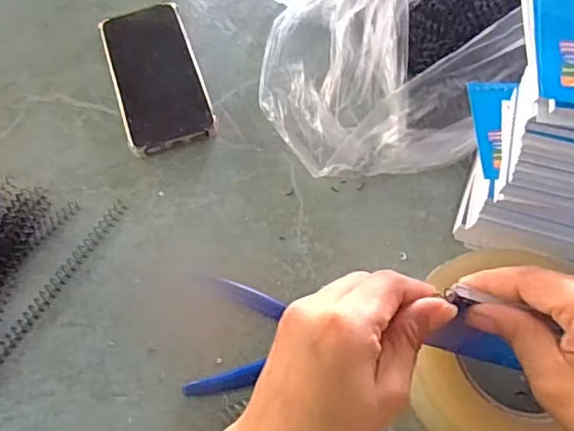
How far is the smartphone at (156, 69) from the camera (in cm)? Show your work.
Edge pixels: (137, 10), (176, 145)
Real size across the line of sight ≈ 13.5 cm
Size in pixels = √((176 - 137)² + (145 - 10)²) = 141 px
Focal length ≈ 550 px
Distance from the camera = focal length × real size / size in pixels = 550 × 13.5 / 141 = 52.7 cm
